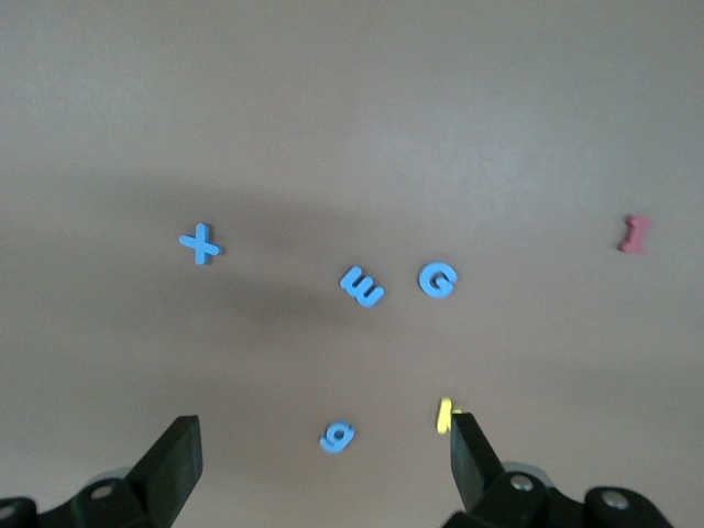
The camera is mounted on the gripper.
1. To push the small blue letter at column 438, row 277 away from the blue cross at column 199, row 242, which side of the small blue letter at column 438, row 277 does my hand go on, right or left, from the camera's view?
left
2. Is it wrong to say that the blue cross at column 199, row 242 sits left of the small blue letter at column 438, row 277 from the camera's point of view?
no
